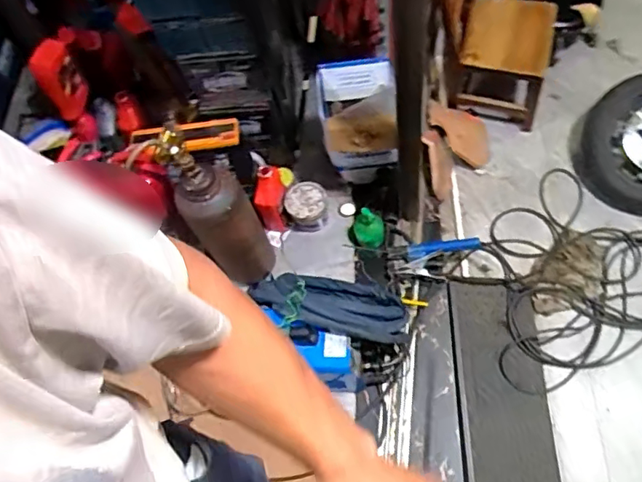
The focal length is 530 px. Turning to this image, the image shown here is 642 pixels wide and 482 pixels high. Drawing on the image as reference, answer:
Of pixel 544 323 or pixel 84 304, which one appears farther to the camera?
pixel 544 323

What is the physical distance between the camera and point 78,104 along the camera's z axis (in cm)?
161.5

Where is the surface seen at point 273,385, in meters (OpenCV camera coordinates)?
(-0.033, 0.114, 0.425)

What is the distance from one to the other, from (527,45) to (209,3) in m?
0.933

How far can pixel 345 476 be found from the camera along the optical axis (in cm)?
44.9

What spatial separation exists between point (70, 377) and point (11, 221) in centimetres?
9.6

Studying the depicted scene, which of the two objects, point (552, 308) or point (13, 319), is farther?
point (552, 308)

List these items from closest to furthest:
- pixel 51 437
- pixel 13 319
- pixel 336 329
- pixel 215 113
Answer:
pixel 13 319 → pixel 51 437 → pixel 336 329 → pixel 215 113

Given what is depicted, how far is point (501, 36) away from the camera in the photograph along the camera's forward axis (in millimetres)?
1569

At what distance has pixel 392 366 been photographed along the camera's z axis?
1.375 meters

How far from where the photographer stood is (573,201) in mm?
1596

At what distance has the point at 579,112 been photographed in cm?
174.7

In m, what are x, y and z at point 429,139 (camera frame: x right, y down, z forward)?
(0.344, -0.309, 1.601)

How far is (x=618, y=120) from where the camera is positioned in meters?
1.574

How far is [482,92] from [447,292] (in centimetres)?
70.5

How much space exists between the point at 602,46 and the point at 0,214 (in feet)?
7.003

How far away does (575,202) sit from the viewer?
1.591m

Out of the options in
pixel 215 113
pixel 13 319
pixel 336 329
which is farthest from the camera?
pixel 215 113

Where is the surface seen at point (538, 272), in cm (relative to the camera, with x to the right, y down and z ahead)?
(65.5, 9.4, 150.1)

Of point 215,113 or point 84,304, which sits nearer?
point 84,304

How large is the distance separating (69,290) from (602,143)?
1764mm

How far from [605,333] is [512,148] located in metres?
0.753

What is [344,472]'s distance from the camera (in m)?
0.448
